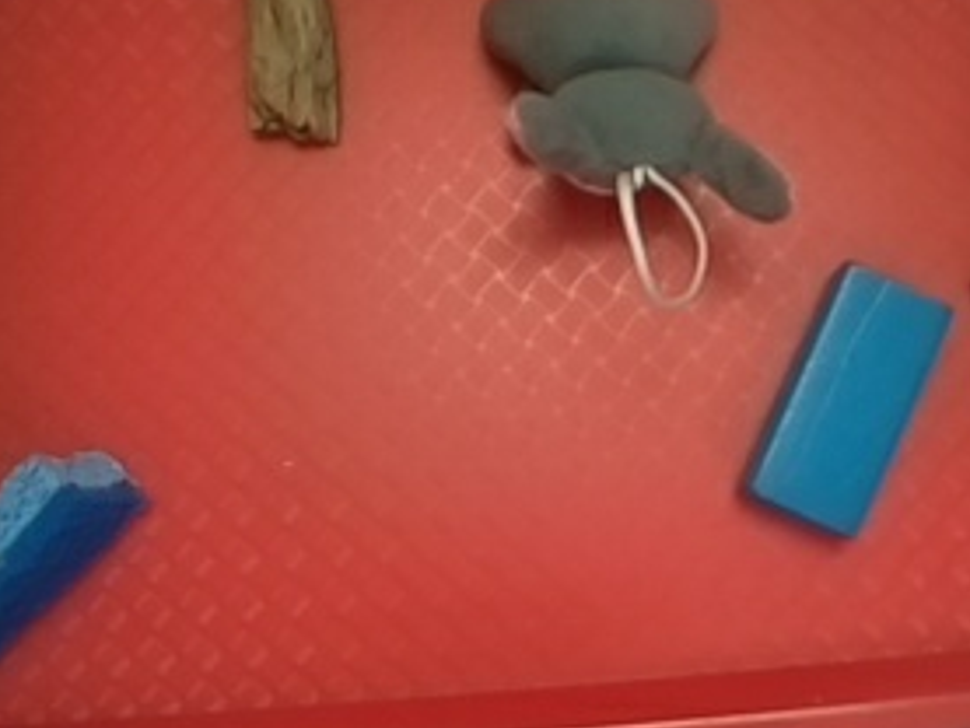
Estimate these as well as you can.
The distance between the lens and the blue sponge at (1, 568) is 0.266 metres.
The distance between the lens and the smooth blue block at (845, 400) is 0.270 metres.
The distance between the lens and the red tray at (75, 313) is 0.284 metres.
The distance between the lens and the grey stuffed mouse at (625, 99) is 0.250 metres.
A grasp on the smooth blue block at (845, 400) requires a jaw opening of about 0.031 metres.
The maximum extent of the smooth blue block at (845, 400) is roughly 0.060 metres.
The smooth blue block at (845, 400) and the blue sponge at (1, 568) are 0.201 metres apart.
